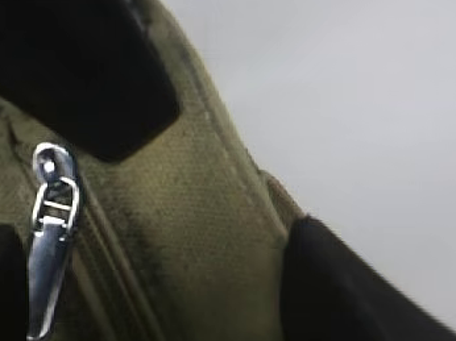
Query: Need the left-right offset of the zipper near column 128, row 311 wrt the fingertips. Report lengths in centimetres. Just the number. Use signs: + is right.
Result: -0.6
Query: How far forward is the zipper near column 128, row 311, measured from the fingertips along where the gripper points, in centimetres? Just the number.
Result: 1.5
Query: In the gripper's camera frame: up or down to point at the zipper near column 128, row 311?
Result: down
